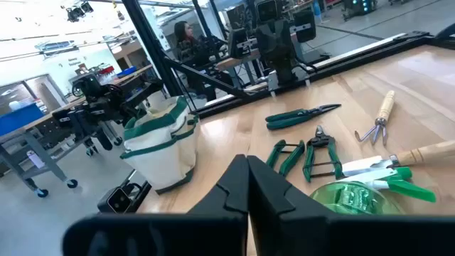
- Along the approach axis only, how far from the fingertips to the wooden-handled trowel located at <430, 153> (centimetres)? No need to be exact. Just the number.
= 15
- quick check: the wooden-handled trowel located at <430, 153> left or right of the tool tip
= right
